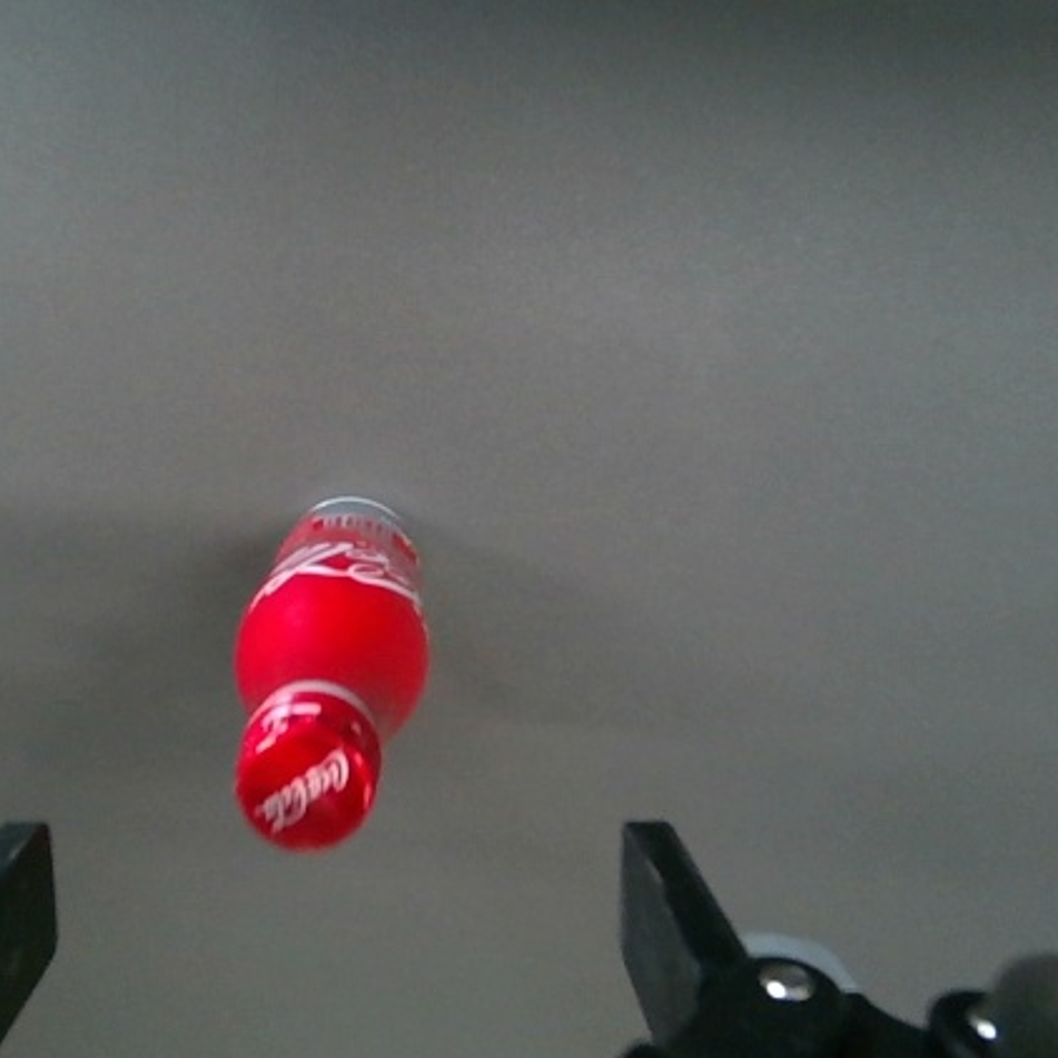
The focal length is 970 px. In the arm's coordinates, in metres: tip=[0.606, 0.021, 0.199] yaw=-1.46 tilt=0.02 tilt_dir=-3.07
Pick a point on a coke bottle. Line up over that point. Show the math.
Coke bottle: at (329, 648)
Where the gripper would land: (336, 771)
Error right in the image: about -0.004 m
Error up in the image: about 0.011 m
Image right, in the arm's axes = (cos(yaw), sin(yaw)) = (cos(-1.46), sin(-1.46)) = (0.111, -0.994)
Image up, in the arm's axes = (-sin(yaw), cos(yaw)) = (0.994, 0.111)
Move = error right * image right + error up * image up = -0.004 * (0.111, -0.994) + 0.011 * (0.994, 0.111) = (0.010, 0.005) m
Target = tip + move = (0.606, 0.021) + (0.010, 0.005) = (0.616, 0.026) m
Distance to move = sqrt(0.010^2 + 0.005^2) = 0.011 m
Lined up before moving (within 0.02 m)? 0.011 < 0.02, so yes
